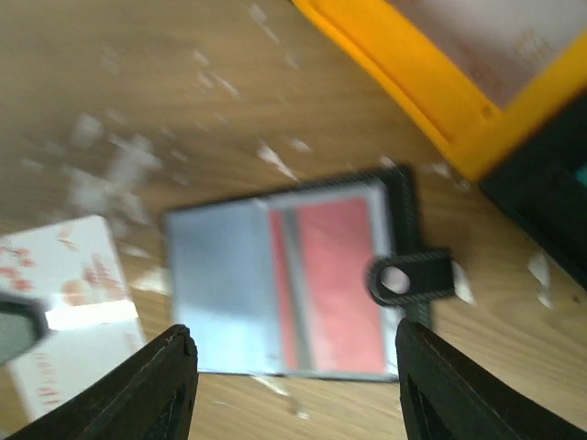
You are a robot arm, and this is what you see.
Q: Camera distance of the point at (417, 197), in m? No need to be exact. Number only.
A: 0.17
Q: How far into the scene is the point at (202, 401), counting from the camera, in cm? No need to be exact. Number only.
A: 22
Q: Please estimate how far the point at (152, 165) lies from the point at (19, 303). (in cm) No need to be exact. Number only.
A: 12
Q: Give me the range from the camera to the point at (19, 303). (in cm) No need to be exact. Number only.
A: 14
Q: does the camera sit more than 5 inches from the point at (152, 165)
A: Yes.
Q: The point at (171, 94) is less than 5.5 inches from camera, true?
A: No.
